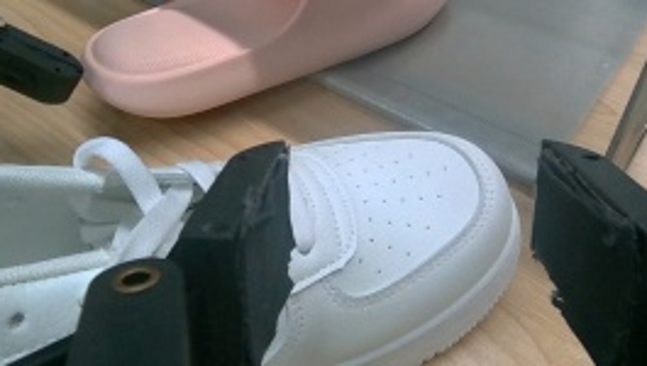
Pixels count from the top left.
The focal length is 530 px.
> Need to know the nearer one: point column 509, row 35 or point column 455, row 364.
point column 455, row 364
> Find the distance between point column 494, row 179 and the white sneaker near column 365, row 225. In inches, please. Number only.
2.2
> Quick one: depth of the white sneaker near column 365, row 225 in inches? Number only.
7.3
> What margin of depth does point column 57, row 313 have over point column 640, row 233 in inches? Number only.
2.9
